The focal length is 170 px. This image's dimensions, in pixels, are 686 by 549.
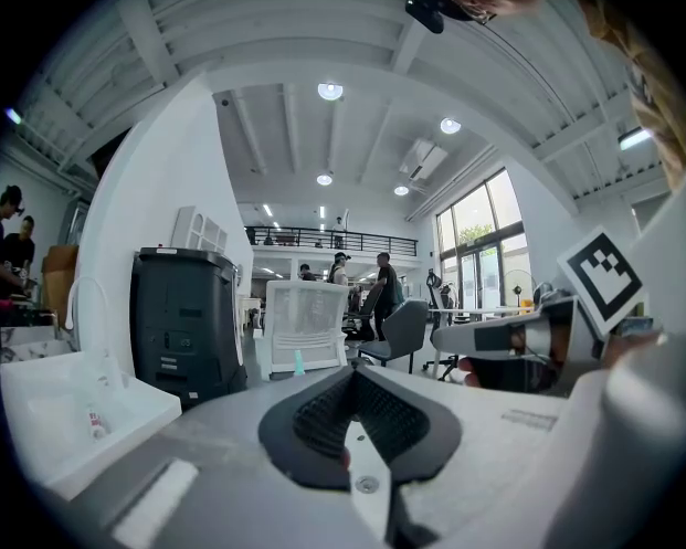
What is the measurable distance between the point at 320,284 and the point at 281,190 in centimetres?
626.4

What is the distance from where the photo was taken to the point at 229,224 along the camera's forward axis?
9.263 ft

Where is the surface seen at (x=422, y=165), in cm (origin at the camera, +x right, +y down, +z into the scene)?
(216.5, -303.9, 386.4)

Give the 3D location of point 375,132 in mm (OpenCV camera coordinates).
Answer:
(873, -4037, 3843)

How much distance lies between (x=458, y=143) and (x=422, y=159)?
1.168 metres

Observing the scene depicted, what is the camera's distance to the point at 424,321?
3.690 ft

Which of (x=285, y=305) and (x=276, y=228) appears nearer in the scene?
(x=285, y=305)

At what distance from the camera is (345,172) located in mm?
5519

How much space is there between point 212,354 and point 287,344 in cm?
41.1

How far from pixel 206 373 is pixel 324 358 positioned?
0.650 meters

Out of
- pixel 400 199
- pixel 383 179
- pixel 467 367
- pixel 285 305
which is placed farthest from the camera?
pixel 400 199

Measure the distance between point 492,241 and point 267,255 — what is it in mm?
6703

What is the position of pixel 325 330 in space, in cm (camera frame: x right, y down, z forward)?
(-10.3, 32.5, 92.7)

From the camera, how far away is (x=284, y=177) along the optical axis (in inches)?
221.98

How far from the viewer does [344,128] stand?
12.654 feet

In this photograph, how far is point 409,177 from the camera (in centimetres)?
425.9

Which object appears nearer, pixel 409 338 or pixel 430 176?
pixel 409 338

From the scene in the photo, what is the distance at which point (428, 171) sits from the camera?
4354mm

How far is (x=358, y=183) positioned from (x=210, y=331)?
6592mm

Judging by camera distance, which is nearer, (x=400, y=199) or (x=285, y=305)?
(x=285, y=305)

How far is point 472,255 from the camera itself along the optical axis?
410.1cm

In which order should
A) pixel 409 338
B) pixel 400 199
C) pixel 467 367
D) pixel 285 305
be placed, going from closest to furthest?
1. pixel 467 367
2. pixel 285 305
3. pixel 409 338
4. pixel 400 199

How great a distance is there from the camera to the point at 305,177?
18.806 ft
